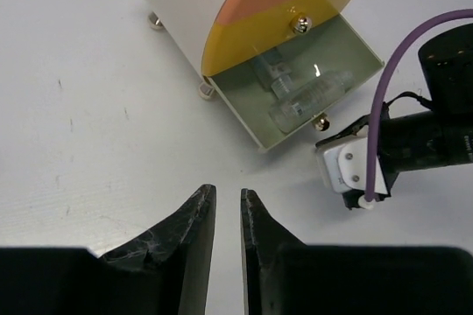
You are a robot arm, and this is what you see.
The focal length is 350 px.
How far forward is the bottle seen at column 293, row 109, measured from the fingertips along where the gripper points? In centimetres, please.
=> 20.8
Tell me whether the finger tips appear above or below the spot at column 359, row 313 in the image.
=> Above
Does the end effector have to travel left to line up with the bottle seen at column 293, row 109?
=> No
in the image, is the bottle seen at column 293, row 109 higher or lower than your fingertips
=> Higher
